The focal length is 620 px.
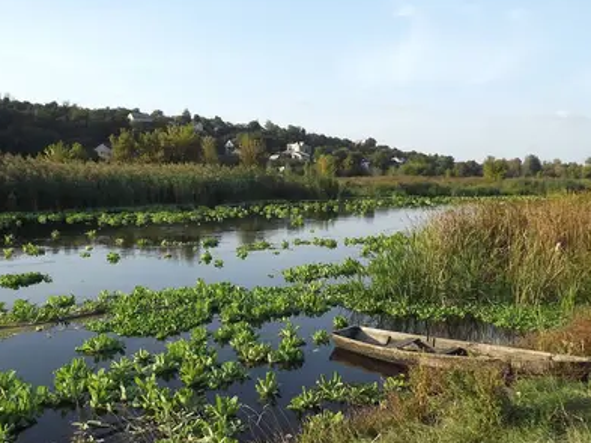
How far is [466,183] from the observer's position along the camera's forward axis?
203 feet

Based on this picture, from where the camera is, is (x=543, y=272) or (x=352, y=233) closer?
(x=543, y=272)

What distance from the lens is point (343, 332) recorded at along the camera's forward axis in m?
10.4

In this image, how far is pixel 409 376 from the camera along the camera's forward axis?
833 cm

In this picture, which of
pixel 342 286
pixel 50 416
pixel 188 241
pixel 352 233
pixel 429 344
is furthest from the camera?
pixel 352 233

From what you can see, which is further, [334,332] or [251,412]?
[334,332]

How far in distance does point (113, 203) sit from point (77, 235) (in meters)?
10.3

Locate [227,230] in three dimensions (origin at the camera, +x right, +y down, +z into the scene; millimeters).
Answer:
(-2896, 387, 26625)

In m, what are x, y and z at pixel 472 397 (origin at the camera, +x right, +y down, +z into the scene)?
(1.64, 1.63, 5.81)

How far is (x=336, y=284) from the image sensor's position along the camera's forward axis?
48.1ft

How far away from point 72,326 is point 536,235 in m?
9.50

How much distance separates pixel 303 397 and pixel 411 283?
6075 millimetres

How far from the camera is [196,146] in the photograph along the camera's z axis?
200 ft

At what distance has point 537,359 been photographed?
8.06 m

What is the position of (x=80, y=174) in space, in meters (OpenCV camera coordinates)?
(-11.47, -2.48, 33.04)

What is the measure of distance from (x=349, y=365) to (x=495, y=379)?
12.2ft

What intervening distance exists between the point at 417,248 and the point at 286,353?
5239 mm

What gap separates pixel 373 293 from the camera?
13.4m

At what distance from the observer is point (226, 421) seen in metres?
6.85

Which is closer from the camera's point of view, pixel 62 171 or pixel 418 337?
pixel 418 337

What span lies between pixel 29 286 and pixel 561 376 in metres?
11.9

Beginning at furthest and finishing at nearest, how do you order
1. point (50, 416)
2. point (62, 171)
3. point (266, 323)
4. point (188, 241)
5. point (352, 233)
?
point (62, 171), point (352, 233), point (188, 241), point (266, 323), point (50, 416)

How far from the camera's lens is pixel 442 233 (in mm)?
13867
